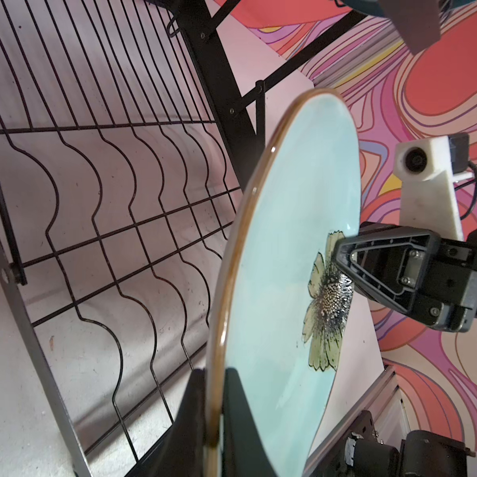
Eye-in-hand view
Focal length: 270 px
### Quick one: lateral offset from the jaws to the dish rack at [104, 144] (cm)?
9.7 cm to the left.

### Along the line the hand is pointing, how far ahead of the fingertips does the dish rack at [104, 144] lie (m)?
0.197 m.

